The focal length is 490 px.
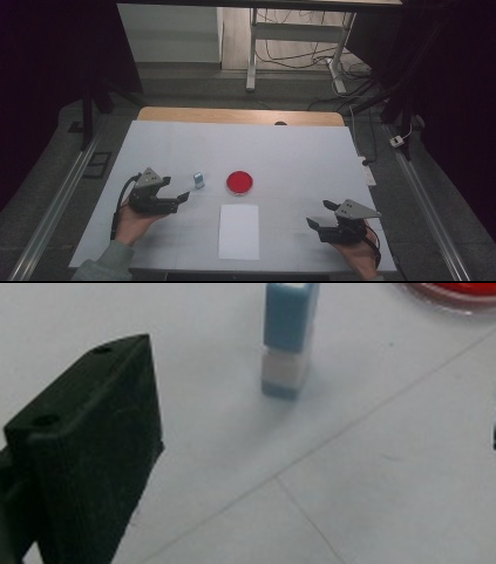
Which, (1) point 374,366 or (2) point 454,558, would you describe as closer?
(2) point 454,558

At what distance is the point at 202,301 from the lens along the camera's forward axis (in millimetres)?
225

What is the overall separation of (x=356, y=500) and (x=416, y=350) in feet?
0.26

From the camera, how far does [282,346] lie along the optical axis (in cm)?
17.2

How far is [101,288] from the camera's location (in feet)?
0.75

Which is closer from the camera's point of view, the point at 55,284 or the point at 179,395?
the point at 179,395

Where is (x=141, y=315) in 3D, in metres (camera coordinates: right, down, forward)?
(-0.047, -0.048, 0.221)

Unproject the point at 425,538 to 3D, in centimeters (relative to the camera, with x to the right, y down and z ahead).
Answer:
(6.3, 4.1, 16.7)

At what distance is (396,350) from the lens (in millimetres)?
211

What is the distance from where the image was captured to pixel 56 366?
20.6 centimetres

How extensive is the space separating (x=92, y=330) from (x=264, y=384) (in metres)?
0.08

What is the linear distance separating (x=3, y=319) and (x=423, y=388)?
0.18 meters

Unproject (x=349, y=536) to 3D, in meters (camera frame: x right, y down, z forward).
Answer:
(0.036, 0.039, 0.168)

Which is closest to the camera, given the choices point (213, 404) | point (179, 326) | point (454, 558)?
point (454, 558)

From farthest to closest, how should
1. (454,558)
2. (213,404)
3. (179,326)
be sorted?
(179,326) > (213,404) > (454,558)

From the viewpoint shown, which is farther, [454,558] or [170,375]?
[170,375]

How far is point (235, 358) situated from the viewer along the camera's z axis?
0.21 meters

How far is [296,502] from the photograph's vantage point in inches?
6.86

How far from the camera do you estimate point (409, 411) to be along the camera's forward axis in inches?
7.65

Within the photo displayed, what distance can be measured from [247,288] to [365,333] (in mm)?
60

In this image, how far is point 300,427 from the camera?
0.19 meters

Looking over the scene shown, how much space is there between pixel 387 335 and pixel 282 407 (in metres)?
0.06

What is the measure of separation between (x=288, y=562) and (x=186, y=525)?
37 mm
